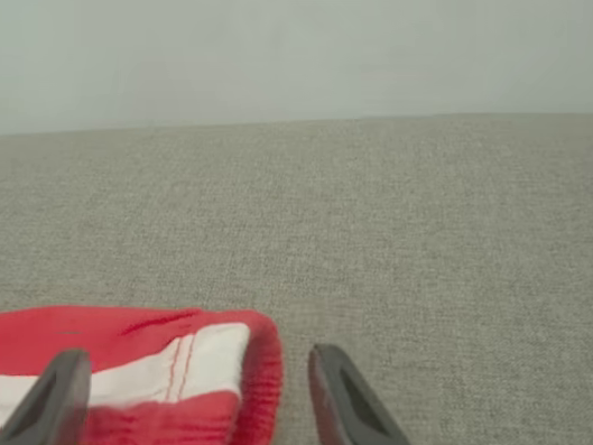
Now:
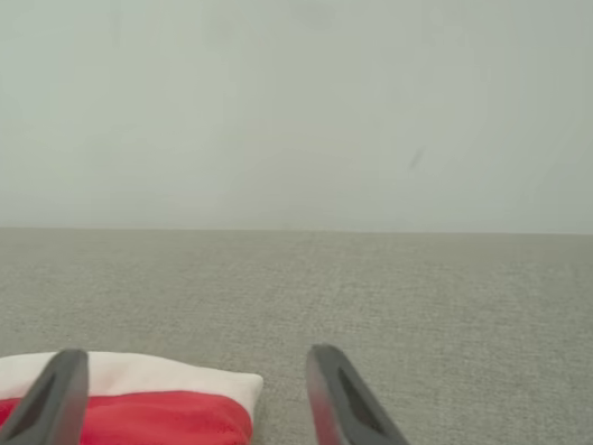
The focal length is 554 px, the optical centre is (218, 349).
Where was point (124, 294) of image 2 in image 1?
out of view
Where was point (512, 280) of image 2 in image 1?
[352, 166]
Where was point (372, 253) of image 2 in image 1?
[213, 147]
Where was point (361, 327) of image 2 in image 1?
[185, 230]
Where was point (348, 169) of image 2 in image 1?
[202, 56]
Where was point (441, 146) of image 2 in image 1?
[297, 24]
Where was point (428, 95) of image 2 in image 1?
out of view
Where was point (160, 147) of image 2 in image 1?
out of view
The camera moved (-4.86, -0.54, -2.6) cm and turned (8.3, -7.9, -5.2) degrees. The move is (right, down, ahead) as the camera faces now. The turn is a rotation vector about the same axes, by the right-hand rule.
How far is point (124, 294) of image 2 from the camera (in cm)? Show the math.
In image 1: out of view, so can't triangulate
Depth ≈ 34.4 cm
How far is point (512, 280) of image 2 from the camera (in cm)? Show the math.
In image 1: (352, 166)
Lens distortion: small
Without the rotation = (352, 166) rotated by (-8.3, 7.9, 5.2) degrees = (443, 262)
Disparity in x = 443 − 512 = -69 px
Pixels from centre = 443 − 218 = 225 px
Depth = (focal length × move right − pixels from centre × move ahead) / disparity = (554 × (-4.86) − 225 × (-2.6)) / (-69) = (-2692.44 − (-585)) / (-69) = -2107.44 / (-69) = 30.5 cm
